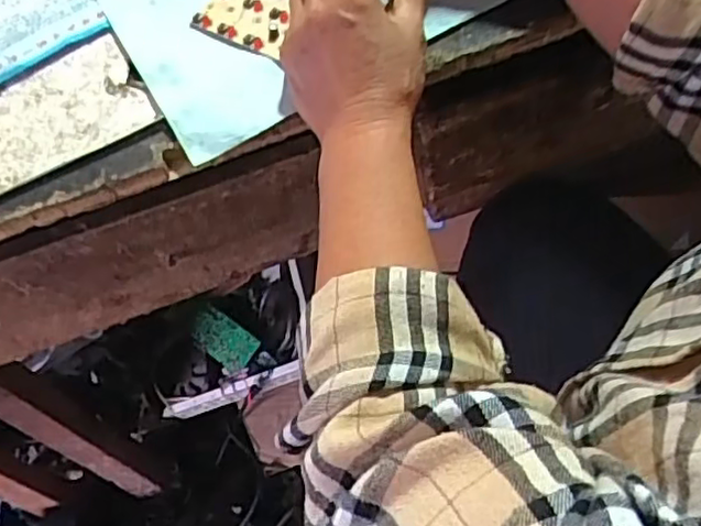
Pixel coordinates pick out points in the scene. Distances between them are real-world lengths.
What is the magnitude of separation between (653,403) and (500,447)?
0.178 ft

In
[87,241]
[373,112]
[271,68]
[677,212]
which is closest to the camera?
[373,112]

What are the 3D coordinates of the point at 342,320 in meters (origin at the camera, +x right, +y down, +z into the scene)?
(-0.004, 0.028, 0.348)

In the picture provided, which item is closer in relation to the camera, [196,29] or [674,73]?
[674,73]

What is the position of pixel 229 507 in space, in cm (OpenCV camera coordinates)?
(-18.0, 36.4, 108.2)

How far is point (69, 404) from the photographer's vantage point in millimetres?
866

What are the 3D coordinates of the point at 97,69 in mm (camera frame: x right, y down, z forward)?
(-175, -133, 503)

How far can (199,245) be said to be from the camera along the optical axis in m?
0.581

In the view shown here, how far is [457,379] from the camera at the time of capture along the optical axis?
1.116ft

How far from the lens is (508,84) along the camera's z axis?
1.718 feet

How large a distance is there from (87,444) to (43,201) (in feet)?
1.622

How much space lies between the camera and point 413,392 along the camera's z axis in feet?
1.070

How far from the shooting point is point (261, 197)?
0.564 metres

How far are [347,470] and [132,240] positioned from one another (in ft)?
1.029

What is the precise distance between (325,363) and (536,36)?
10.94 inches

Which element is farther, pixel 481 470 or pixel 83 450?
pixel 83 450

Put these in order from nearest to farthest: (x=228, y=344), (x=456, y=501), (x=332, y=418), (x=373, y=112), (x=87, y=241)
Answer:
(x=456, y=501) < (x=332, y=418) < (x=373, y=112) < (x=87, y=241) < (x=228, y=344)

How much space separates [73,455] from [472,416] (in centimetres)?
71.0

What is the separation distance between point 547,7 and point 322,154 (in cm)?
17.9

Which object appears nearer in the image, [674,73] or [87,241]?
[674,73]

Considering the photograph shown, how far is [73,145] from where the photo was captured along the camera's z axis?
1.559 ft

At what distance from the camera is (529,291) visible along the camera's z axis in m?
0.612

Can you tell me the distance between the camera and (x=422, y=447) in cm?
27.1
